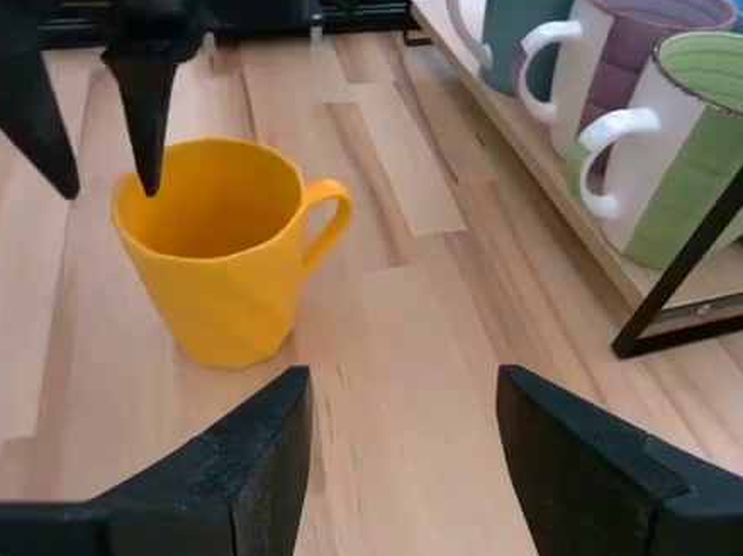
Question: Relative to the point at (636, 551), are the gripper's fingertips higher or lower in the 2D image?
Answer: Higher

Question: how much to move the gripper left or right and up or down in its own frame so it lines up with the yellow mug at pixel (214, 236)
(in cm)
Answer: 9.1 cm left, 2.2 cm down

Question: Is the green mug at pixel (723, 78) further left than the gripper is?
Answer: No

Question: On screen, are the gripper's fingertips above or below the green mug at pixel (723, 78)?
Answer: Below

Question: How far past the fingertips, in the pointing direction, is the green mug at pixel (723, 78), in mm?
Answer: 207 mm

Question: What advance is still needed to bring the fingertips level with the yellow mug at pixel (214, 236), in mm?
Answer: 196 mm

